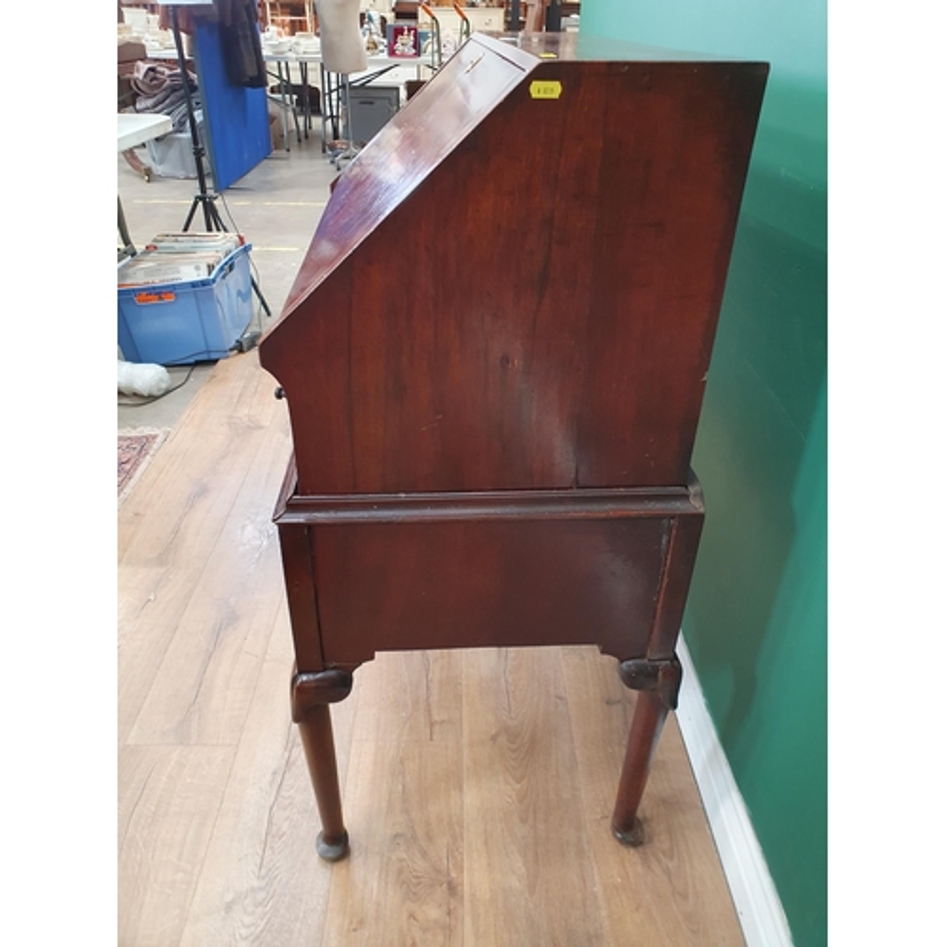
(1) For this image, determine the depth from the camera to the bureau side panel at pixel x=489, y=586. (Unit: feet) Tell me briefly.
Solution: Roughly 5.0 ft from the viewpoint.
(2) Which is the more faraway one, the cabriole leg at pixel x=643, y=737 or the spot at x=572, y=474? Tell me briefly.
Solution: the cabriole leg at pixel x=643, y=737
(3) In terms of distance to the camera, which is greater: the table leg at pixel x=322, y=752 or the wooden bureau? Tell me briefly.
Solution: The table leg is the farther one.
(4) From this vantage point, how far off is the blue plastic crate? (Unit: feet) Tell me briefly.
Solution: Somewhere near 11.2 ft.
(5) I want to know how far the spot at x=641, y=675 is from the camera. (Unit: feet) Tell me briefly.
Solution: It's roughly 5.3 ft from the lens.
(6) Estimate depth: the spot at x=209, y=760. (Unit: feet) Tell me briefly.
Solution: Maybe 6.6 ft.
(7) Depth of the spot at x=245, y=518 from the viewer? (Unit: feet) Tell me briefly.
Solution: Estimated at 8.8 ft.
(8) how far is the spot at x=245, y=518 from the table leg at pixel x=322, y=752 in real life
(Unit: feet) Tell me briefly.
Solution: Best guess: 3.6 ft.
